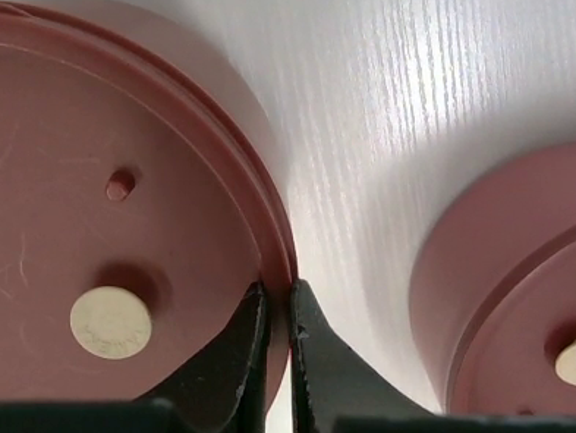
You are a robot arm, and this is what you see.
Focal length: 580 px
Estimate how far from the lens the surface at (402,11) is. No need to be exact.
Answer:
213 millimeters or so.
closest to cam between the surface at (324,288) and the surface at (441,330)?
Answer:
It's the surface at (441,330).
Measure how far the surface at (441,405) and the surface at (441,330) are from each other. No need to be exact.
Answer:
Close to 30 millimeters.
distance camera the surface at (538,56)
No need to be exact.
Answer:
That's 222 millimeters.
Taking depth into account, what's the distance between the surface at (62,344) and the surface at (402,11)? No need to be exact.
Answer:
approx 163 millimeters
